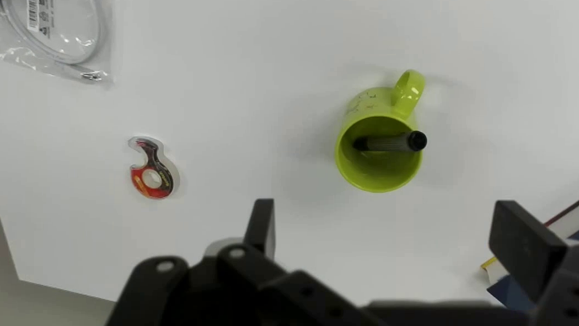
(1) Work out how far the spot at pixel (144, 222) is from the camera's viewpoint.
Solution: 638 mm.
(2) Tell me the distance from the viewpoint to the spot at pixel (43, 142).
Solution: 608 mm.
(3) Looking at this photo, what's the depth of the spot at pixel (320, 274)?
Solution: 615 mm.
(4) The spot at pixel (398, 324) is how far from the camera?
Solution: 88 mm.
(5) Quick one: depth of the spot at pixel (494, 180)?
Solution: 486 mm.
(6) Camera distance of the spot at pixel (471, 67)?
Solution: 431 mm.
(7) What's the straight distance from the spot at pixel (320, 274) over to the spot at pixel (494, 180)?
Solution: 285 mm.
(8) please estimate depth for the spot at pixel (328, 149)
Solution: 513 mm.
